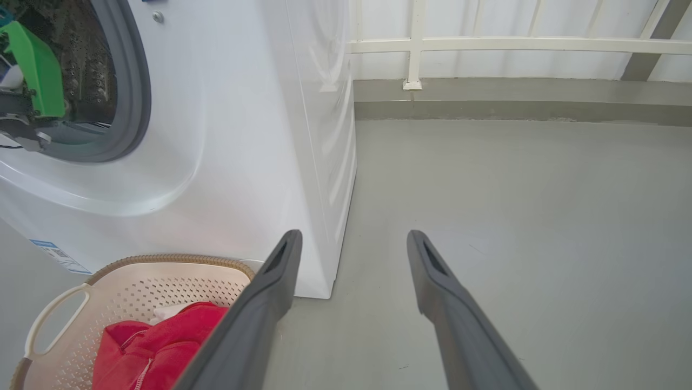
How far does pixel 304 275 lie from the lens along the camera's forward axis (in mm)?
392

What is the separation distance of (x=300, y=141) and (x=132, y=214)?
276 mm

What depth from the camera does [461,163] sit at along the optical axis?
69.7 cm

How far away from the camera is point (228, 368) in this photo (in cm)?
5.3

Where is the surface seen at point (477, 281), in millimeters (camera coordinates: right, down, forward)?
(230, 150, 455)

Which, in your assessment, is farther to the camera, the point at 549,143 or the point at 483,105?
the point at 483,105

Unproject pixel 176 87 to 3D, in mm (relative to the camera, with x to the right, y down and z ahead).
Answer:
(-156, -99, 238)

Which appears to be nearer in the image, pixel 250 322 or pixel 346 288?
pixel 250 322

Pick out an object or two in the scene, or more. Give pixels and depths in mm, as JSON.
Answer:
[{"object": "washing machine", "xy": [259, 135], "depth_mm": 240}, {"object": "white railing", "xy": [487, 45], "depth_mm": 808}]

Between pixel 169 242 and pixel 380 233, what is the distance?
372 mm

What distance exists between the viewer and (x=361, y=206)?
612 mm

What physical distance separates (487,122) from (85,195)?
976 millimetres

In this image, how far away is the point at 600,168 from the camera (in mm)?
637

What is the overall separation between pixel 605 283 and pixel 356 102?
2.539 feet

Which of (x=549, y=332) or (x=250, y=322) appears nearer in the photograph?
(x=250, y=322)

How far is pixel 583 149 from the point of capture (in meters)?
0.696

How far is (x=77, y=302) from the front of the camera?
1.191 feet

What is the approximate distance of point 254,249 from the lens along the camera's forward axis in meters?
0.364
